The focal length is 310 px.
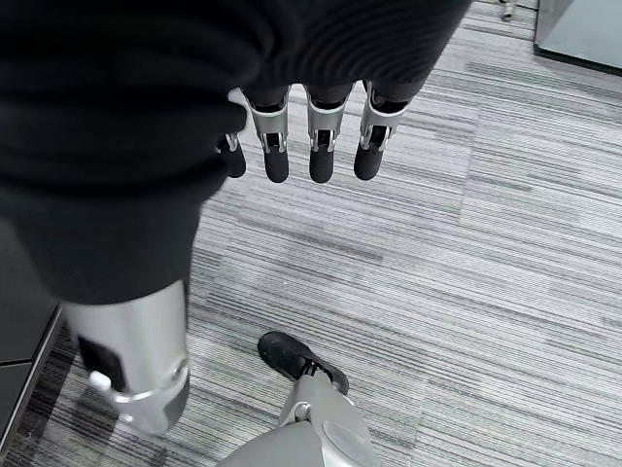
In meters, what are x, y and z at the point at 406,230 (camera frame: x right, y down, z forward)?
(0.235, -0.034, 0.651)

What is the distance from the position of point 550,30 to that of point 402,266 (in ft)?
2.06

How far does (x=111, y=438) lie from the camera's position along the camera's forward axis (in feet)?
1.93

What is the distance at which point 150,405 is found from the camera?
0.08 meters

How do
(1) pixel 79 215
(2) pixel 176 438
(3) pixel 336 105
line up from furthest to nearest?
(2) pixel 176 438, (3) pixel 336 105, (1) pixel 79 215

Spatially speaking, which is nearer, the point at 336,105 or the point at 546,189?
the point at 336,105

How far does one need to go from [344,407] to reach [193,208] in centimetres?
28.6

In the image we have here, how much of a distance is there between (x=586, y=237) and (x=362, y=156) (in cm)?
69.3

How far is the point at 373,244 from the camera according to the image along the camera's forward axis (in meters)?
0.65

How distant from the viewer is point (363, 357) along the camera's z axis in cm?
59.4

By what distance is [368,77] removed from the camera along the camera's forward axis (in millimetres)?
75

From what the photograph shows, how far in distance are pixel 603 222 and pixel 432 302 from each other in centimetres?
39.0

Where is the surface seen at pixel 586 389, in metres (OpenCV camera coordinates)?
(0.528, 0.262, 0.549)

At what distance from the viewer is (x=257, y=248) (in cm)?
66.4

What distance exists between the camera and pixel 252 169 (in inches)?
28.06

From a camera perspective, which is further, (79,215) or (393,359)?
(393,359)

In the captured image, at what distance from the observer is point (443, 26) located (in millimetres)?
64

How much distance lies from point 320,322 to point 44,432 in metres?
0.58

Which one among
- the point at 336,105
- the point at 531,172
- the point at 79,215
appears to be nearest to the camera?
the point at 79,215

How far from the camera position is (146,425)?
0.313 feet

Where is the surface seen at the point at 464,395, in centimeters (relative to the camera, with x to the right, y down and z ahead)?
(31.0, 27.6, 56.5)
